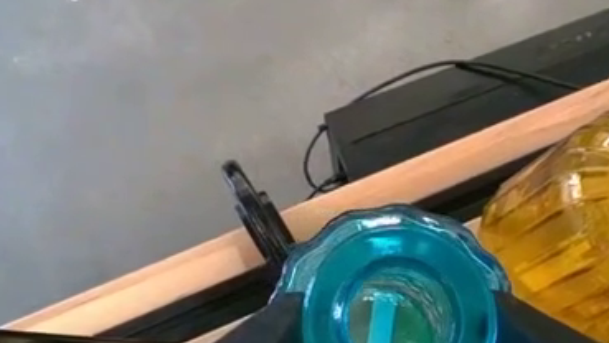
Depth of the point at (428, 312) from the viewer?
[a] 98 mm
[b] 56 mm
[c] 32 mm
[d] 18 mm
a
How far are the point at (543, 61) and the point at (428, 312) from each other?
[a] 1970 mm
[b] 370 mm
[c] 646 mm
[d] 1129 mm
c
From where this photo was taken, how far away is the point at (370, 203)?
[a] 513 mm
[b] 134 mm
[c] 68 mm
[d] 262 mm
d
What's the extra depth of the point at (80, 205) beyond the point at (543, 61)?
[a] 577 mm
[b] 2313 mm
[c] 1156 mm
a
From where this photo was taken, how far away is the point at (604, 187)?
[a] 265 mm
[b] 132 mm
b
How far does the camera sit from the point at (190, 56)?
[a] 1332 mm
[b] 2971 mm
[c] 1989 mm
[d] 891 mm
a
